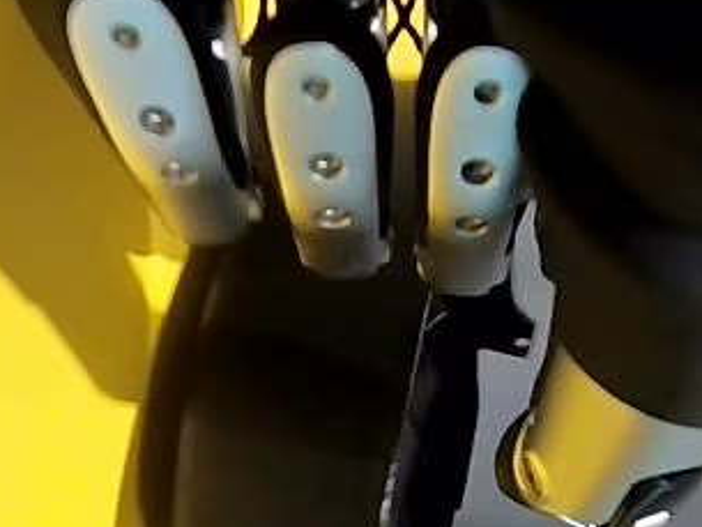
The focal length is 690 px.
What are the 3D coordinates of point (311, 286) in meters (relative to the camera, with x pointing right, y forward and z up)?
(-0.007, 0.142, -0.005)

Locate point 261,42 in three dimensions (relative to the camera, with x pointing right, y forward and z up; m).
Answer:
(-0.011, 0.095, 0.027)

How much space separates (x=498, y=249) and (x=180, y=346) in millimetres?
66

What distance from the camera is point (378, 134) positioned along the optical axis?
10.2 centimetres

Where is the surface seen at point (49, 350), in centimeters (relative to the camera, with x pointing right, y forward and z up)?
(-6.6, 16.4, -2.0)

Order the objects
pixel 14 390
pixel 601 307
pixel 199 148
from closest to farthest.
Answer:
pixel 601 307 → pixel 199 148 → pixel 14 390

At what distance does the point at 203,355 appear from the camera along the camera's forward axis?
0.138 m

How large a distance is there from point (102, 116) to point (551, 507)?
9.1 centimetres

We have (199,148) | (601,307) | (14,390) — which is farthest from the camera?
(14,390)

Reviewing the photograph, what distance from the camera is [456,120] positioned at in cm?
9.4

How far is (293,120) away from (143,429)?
89 mm

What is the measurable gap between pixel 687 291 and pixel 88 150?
144mm

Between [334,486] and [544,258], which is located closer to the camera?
[544,258]

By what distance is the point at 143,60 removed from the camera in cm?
9.7

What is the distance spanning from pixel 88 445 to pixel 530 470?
0.343 feet

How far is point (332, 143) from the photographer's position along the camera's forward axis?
102mm

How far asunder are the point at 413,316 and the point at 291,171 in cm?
4.5

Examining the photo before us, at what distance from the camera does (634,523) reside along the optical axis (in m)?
0.103

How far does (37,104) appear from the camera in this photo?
16.7 cm

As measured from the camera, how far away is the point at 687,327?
6.9 cm

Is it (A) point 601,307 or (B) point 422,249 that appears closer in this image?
(A) point 601,307

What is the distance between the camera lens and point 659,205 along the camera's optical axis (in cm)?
6.5

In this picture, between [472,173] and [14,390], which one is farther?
[14,390]
